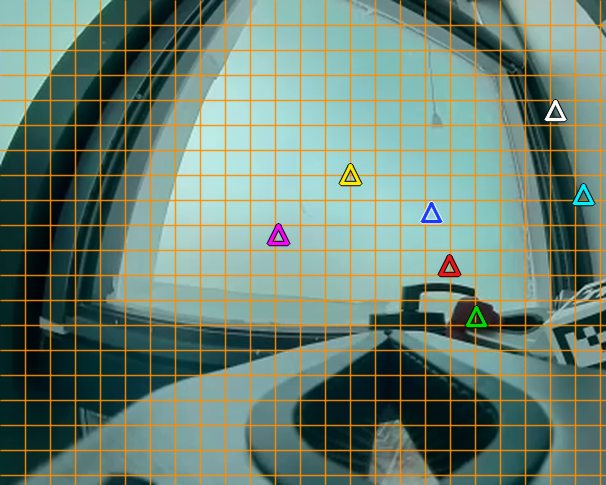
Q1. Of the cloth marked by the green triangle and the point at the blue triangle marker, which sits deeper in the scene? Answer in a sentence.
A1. Between the cloth marked by the green triangle and the point at the blue triangle marker, the greater distance from the camera belongs to the point at the blue triangle marker.

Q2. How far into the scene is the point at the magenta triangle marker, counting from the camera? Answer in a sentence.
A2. Measured from the camera, the point at the magenta triangle marker is 13.6 in away.

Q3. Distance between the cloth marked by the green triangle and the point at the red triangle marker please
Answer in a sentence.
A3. From the cloth marked by the green triangle to the point at the red triangle marker it is 6.2 in.

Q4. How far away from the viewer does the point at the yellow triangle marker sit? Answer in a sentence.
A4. The z-distance from the camera to the point at the yellow triangle marker is 15.0 in.

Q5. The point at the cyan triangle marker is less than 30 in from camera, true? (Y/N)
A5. Y

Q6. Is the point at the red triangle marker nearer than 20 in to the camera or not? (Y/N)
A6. Y

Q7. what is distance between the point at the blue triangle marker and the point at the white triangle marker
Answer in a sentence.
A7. The distance from the point at the blue triangle marker to the point at the white triangle marker is 21.6 in.

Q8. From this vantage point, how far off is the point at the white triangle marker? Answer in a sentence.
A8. The scene depth at the point at the white triangle marker is 15.6 in.

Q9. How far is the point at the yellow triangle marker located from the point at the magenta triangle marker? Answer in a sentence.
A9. The real-world distance between the point at the yellow triangle marker and the point at the magenta triangle marker is approximately 5.7 in.

